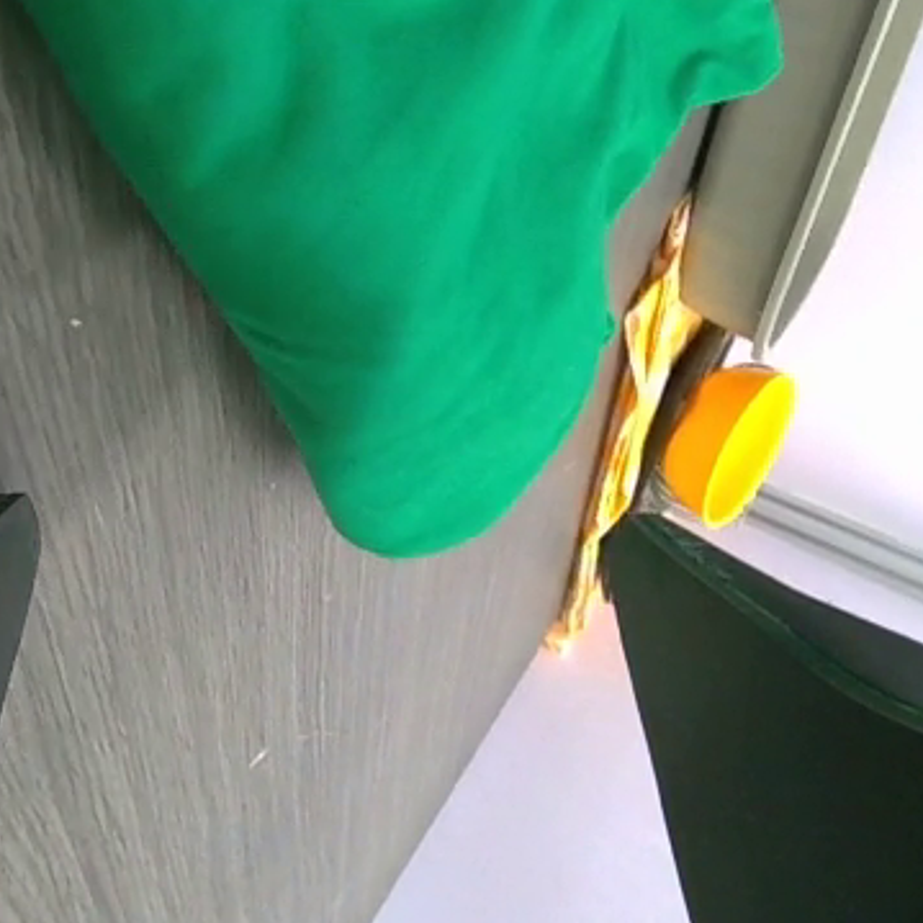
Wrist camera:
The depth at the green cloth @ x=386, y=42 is 0.139 m.
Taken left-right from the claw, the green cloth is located 0.010 m right.
